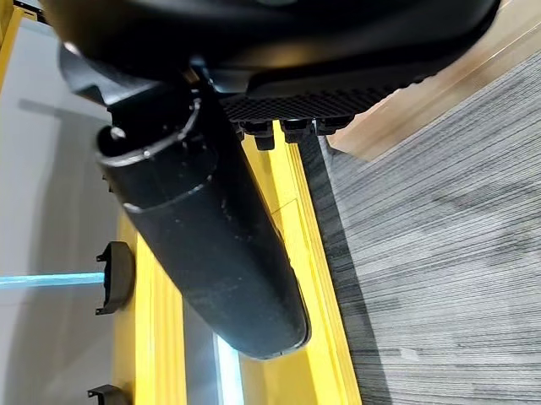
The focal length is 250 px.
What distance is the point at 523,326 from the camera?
1.628 ft

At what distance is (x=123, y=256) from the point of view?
0.559 metres

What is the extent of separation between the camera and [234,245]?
7.7 cm

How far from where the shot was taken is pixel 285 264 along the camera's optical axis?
0.312ft

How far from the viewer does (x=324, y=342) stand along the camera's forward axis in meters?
0.633

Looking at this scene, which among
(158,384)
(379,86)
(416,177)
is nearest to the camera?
(379,86)

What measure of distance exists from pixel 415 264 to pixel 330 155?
47.2 cm

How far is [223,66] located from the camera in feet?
0.172

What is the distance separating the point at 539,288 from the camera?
0.485m

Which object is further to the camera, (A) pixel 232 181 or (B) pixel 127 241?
(B) pixel 127 241

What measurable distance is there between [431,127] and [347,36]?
774 millimetres

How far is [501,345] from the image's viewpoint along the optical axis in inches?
20.46

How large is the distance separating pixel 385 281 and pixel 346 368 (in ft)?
0.856

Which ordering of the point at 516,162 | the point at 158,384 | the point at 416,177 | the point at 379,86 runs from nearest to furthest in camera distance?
the point at 379,86 < the point at 158,384 < the point at 516,162 < the point at 416,177

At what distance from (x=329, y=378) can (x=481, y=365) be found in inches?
12.84

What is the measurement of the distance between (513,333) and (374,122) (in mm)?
535

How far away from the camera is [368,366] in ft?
2.425

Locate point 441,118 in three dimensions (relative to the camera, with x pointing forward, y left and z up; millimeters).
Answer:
(657, -440, 236)

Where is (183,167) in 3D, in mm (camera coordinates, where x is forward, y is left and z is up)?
(60, 21, 10)

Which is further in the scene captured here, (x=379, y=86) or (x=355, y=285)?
(x=355, y=285)

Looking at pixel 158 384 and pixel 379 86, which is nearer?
pixel 379 86

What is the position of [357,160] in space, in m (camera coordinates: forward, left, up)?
(0.855, -0.291, 0.166)

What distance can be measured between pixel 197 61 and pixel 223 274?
0.189ft
